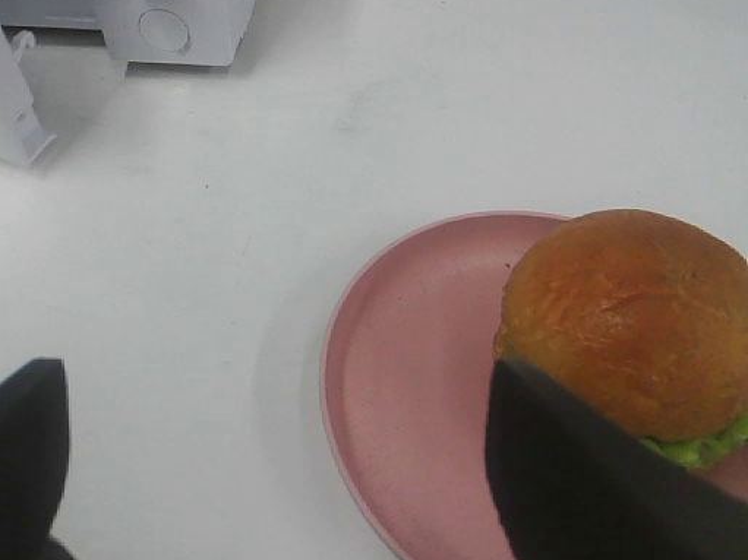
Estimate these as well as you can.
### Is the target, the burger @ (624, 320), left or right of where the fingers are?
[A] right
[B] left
[A] right

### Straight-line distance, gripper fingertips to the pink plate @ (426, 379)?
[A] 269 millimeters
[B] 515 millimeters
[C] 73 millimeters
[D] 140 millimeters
[A] 269 millimeters

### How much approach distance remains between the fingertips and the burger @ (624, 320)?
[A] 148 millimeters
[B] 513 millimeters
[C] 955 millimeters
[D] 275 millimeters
[A] 148 millimeters

